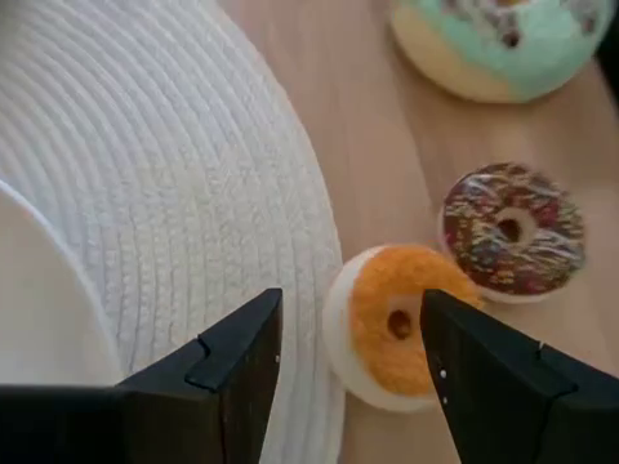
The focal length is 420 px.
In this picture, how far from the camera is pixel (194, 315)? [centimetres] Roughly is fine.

~13 centimetres

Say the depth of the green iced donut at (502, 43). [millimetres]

~141 millimetres

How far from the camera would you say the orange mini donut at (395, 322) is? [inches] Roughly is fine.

~5 inches

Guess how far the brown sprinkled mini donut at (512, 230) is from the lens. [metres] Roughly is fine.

~0.14 metres

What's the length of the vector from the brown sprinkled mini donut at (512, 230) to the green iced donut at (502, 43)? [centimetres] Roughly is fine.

~6 centimetres

